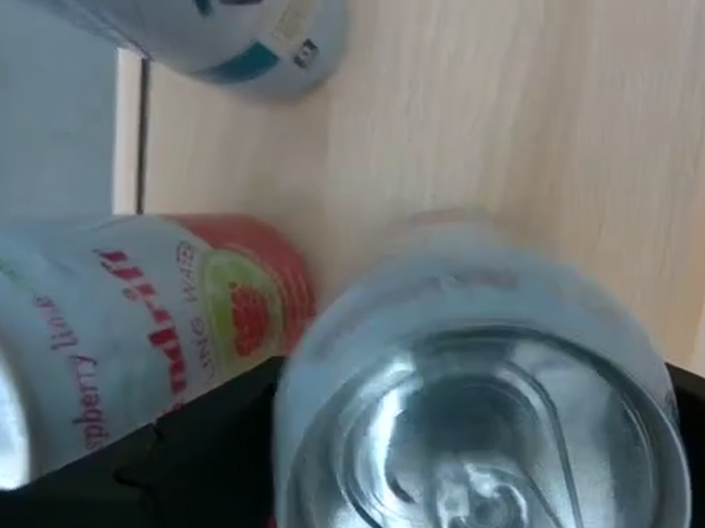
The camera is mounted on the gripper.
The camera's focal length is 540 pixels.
> Is the horizontal gap from the pale can near <64, 325> to the left edge bigger than half the image width?
no
> If the silver can near <479, 452> should be pushed toward the pale can near <64, 325>, do the fingers go on its left or right side in the camera image?
right
> Sweeping upward from the bottom border of the picture, would the pale can near <64, 325> be reached after the silver can near <479, 452>?
yes
